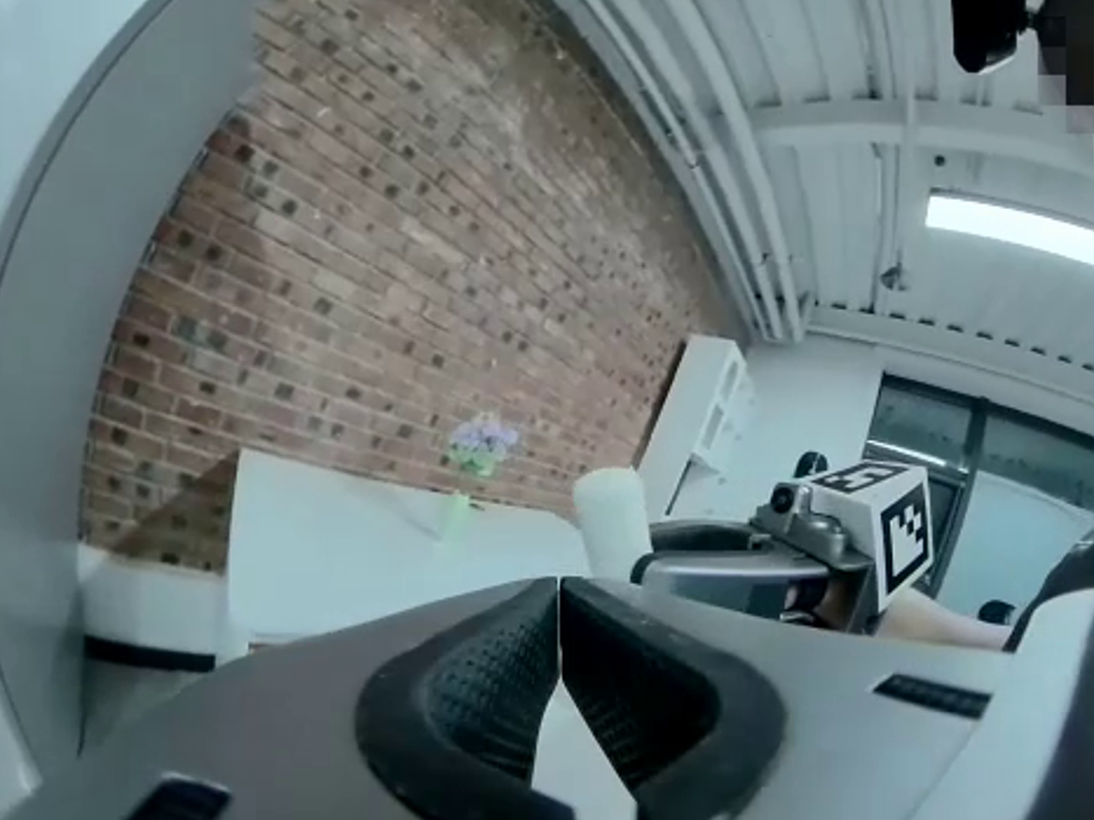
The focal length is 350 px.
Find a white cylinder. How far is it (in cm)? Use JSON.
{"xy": [610, 497], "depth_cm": 17.9}
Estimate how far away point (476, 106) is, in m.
0.942
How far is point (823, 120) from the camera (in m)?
1.153
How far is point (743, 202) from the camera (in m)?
1.697
